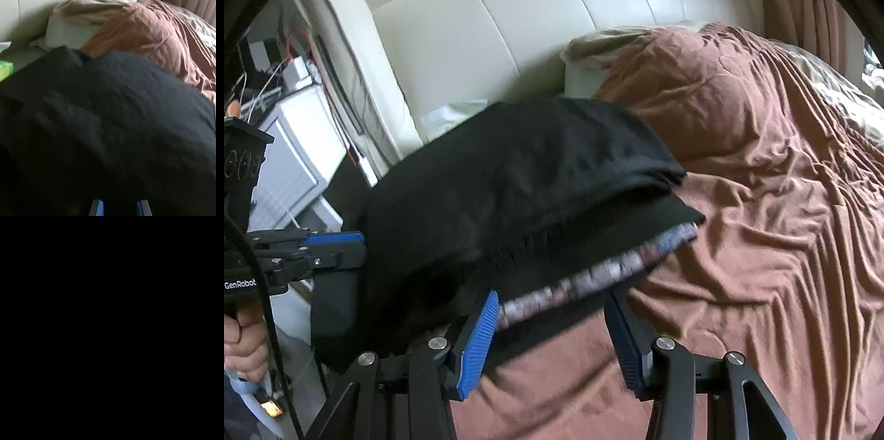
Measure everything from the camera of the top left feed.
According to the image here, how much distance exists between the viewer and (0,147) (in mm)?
127

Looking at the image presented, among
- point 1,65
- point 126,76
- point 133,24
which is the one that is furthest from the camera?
point 133,24

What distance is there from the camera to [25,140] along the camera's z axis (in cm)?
12.6

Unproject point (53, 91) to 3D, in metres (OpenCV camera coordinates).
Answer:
(-0.048, -0.017, 0.165)

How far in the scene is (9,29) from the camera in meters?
0.390

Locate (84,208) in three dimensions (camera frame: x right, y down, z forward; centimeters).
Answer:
(-1.6, 6.3, 10.7)

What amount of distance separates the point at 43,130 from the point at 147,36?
1.301ft

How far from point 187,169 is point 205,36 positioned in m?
1.076

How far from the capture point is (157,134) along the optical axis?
136 millimetres

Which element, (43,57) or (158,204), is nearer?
(158,204)

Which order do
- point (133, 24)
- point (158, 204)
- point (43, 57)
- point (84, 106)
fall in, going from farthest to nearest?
point (133, 24) > point (43, 57) > point (84, 106) > point (158, 204)

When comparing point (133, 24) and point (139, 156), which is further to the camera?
point (133, 24)

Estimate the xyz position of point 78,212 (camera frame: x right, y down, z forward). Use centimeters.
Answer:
(-2.0, 6.5, 10.5)

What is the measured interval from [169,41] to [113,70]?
0.355m

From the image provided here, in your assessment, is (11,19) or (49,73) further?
(11,19)

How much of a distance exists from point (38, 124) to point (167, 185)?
10.2cm

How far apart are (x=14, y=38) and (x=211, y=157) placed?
19.65 inches

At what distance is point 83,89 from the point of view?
167 millimetres

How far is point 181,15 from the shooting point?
826 millimetres

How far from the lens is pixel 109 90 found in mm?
166

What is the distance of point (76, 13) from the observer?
0.452 meters

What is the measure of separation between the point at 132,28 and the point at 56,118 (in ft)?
1.238

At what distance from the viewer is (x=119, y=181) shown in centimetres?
11.4
